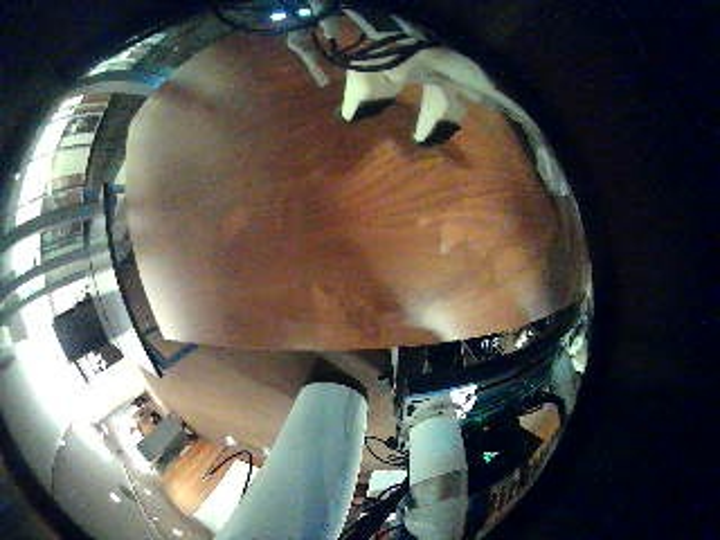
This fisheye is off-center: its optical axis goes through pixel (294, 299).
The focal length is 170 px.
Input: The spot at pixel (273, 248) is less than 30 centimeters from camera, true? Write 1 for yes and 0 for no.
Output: 1
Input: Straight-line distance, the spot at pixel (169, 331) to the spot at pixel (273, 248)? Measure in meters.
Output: 0.293
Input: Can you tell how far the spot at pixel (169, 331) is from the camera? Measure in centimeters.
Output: 29.2
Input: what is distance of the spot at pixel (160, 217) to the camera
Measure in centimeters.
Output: 19.8
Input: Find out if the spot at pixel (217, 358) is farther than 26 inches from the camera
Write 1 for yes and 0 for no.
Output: 1
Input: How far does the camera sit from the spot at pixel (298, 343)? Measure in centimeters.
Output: 18.2
